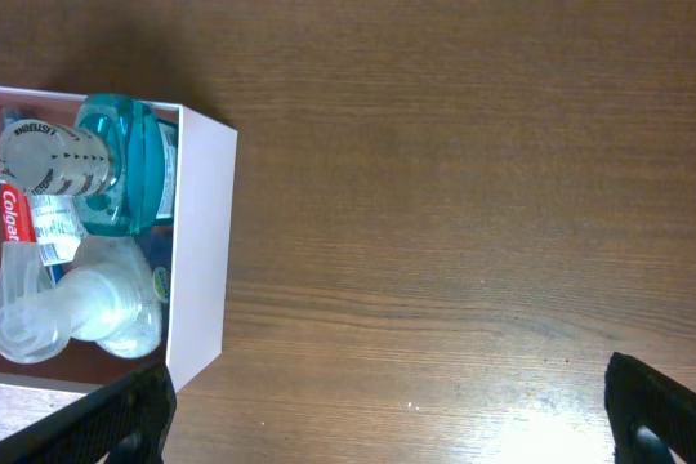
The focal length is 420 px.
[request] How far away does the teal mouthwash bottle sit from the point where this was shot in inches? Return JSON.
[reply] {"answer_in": 8.1}
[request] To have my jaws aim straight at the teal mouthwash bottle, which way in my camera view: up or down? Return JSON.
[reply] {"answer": "up"}
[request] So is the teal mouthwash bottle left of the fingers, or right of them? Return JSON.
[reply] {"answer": "left"}
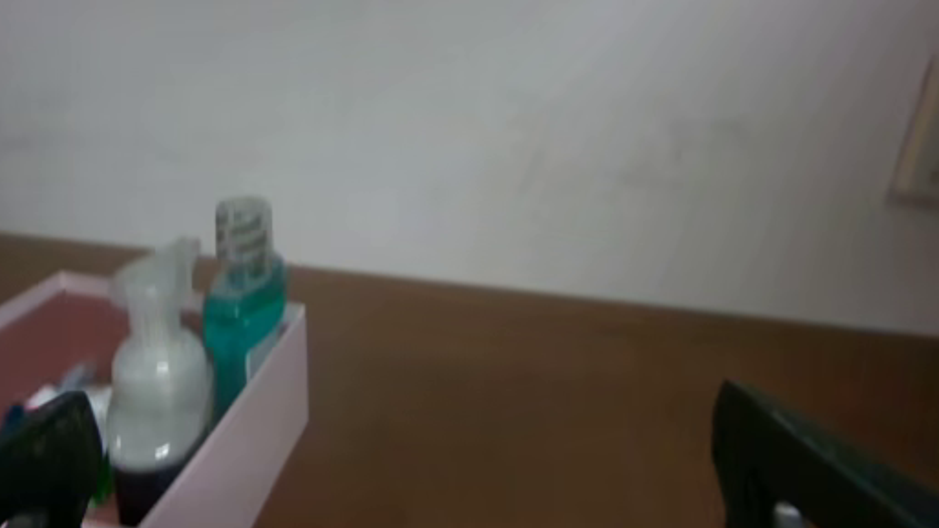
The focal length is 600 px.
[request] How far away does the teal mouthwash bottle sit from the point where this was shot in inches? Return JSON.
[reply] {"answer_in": 12.8}
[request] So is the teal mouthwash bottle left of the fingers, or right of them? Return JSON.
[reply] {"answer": "left"}
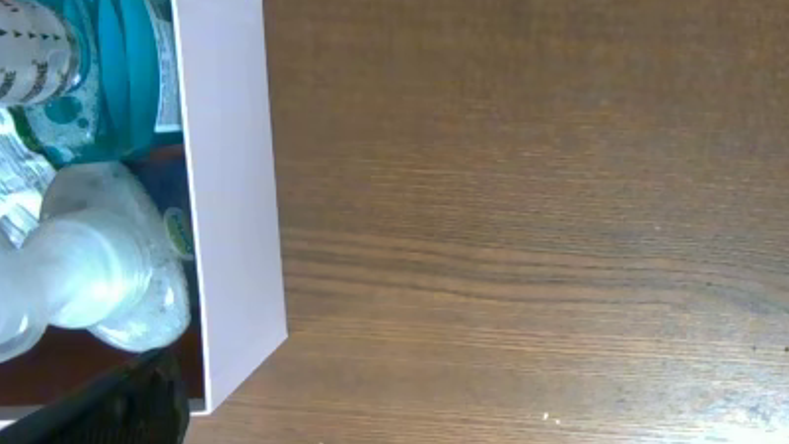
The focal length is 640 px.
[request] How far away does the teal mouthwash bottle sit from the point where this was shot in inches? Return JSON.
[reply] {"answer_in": 7.9}
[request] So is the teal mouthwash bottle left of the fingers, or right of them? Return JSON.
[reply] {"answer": "left"}
